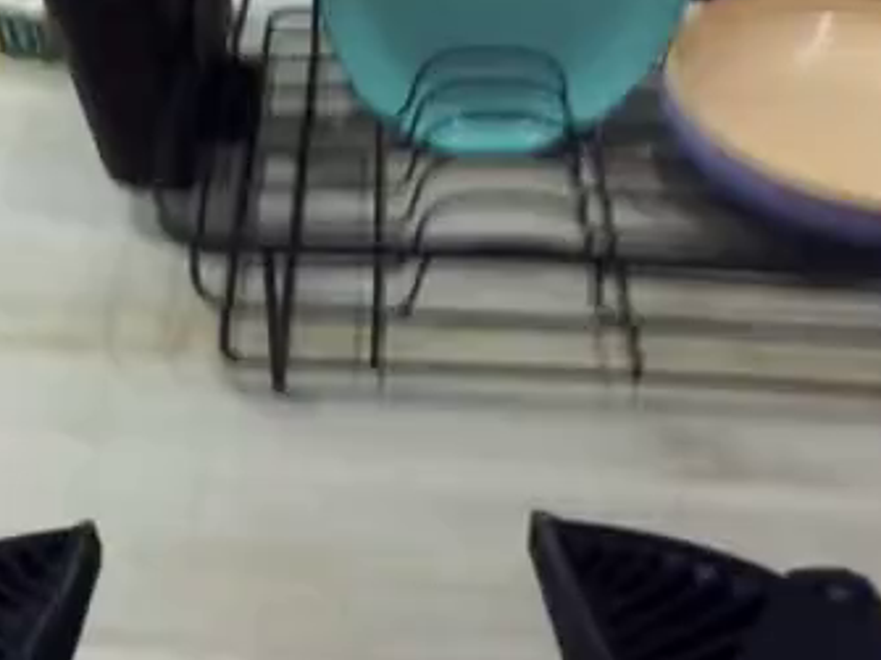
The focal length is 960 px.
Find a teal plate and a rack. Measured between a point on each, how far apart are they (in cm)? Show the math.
Teal plate: pixel (495, 69), depth ≈ 49.0 cm
Rack: pixel (543, 224), depth ≈ 47.7 cm
Gap in the image plane ≈ 8.5 cm
Depth gap = 49.0 − 47.7 = 1.3 cm
Straight-line distance = √(gap in the image plane² + depth gap²) = √(8.5² + 1.3²) = 8.6 cm
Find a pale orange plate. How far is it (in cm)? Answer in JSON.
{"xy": [871, 95], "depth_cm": 48.3}
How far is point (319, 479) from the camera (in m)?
0.389
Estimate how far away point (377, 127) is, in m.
0.522
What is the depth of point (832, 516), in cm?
37.7
